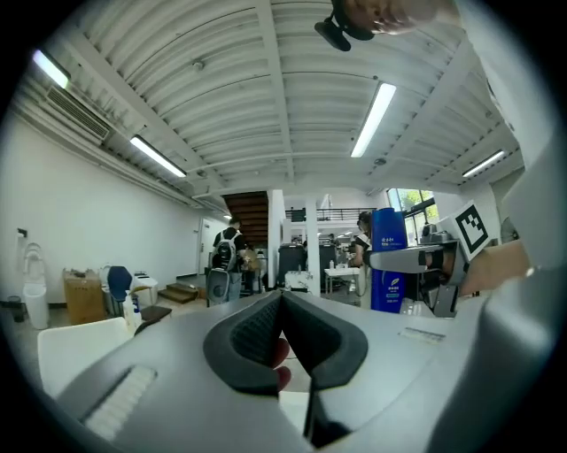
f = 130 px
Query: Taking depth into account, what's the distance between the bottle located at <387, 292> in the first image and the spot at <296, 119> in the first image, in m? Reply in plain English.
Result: Somewhere around 2.10 metres.
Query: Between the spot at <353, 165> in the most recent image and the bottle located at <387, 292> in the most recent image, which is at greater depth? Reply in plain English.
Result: The spot at <353, 165> in the most recent image is the more distant one.
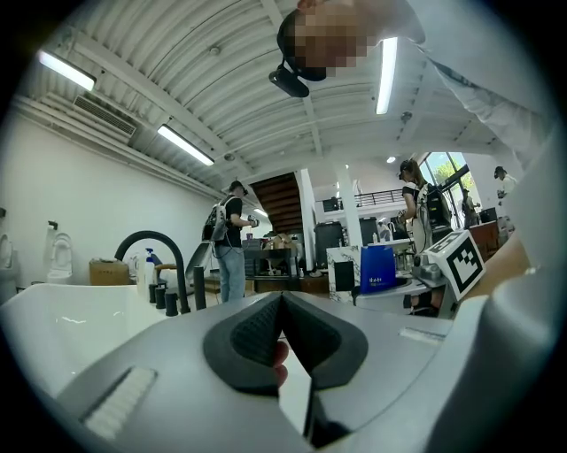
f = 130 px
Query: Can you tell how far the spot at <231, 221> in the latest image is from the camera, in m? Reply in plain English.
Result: Depth: 1.38 metres.
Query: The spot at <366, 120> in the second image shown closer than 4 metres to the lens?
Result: yes
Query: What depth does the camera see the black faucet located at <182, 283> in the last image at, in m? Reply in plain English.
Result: It's 0.36 metres away.
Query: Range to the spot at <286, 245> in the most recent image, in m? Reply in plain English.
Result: Roughly 2.53 metres from the viewpoint.
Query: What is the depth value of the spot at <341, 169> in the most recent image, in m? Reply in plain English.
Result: It's 2.49 metres away.
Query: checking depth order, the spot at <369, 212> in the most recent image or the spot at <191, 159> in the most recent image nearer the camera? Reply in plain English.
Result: The spot at <191, 159> in the most recent image is nearer.
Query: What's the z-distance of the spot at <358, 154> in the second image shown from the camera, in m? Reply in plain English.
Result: Close to 2.41 metres.
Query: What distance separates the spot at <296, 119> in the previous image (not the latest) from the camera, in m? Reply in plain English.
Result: Maybe 1.55 metres.
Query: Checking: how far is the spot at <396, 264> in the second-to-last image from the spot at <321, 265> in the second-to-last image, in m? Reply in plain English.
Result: They're about 2.76 metres apart.
